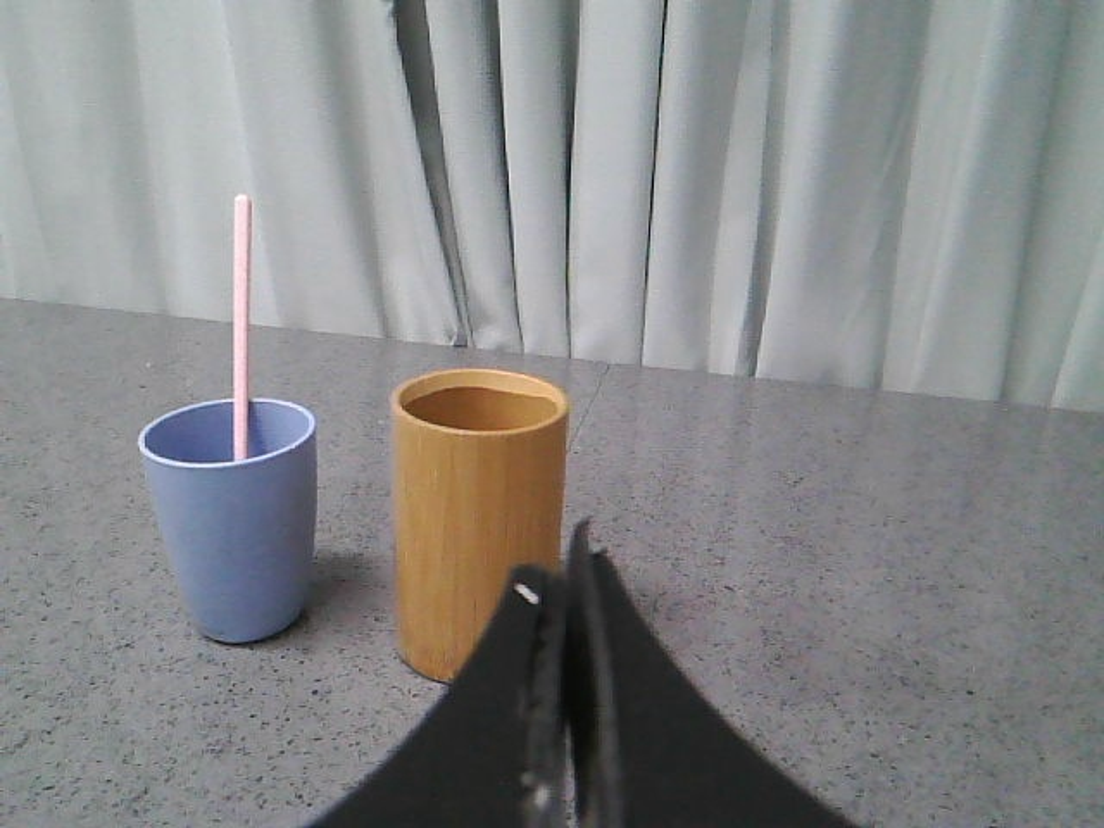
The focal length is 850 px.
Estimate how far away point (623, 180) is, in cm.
75.9
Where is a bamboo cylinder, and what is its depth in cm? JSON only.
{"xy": [480, 435], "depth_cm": 34.9}
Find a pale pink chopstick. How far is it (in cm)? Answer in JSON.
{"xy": [244, 207], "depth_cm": 42.0}
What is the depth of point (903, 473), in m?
0.620
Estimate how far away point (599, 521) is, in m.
0.542
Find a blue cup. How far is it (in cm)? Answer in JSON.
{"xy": [235, 518], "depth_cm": 38.4}
